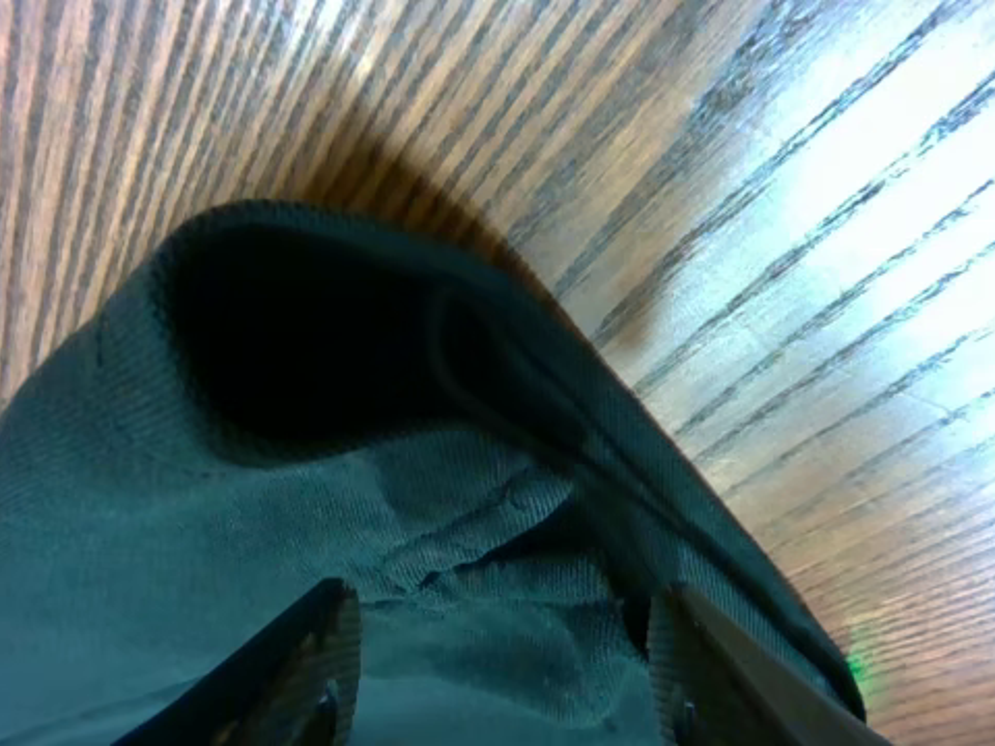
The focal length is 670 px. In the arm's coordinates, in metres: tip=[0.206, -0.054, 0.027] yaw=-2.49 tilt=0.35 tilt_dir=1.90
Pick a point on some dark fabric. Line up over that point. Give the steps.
Dark fabric: at (322, 411)
Going straight down, the gripper lands at: (518, 476)
Error right in the image ~ -0.030 m
Error up in the image ~ 0.014 m
Image right, in the arm's axes = (cos(yaw), sin(yaw)) = (cos(-2.49), sin(-2.49)) = (-0.795, -0.606)
Image up, in the arm's axes = (-sin(yaw), cos(yaw)) = (0.606, -0.795)
Move = error right * image right + error up * image up = -0.030 * (-0.795, -0.606) + 0.014 * (0.606, -0.795) = (0.032, 0.007) m
Goal = tip + move = (0.206, -0.054) + (0.032, 0.007) = (0.238, -0.047) m
Distance to move = sqrt(0.032**2 + 0.007**2) = 0.033 m
Lined up before moving (within 0.02 m)? 0.033 >= 0.02, so no
